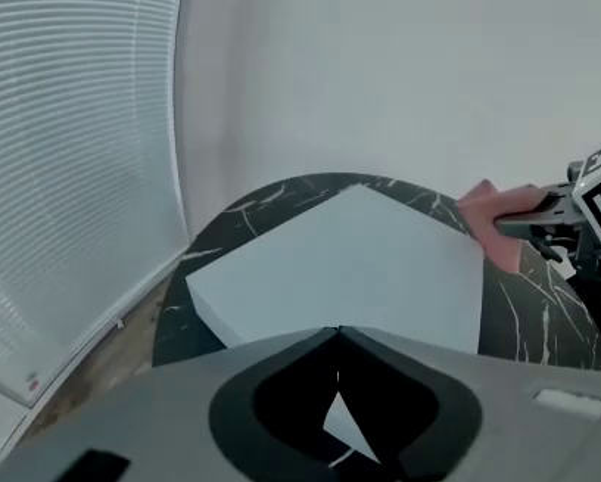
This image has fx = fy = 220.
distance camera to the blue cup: blue cup not found
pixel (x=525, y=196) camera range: 0.189 m
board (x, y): (x=342, y=264)
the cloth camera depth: 0.236 m
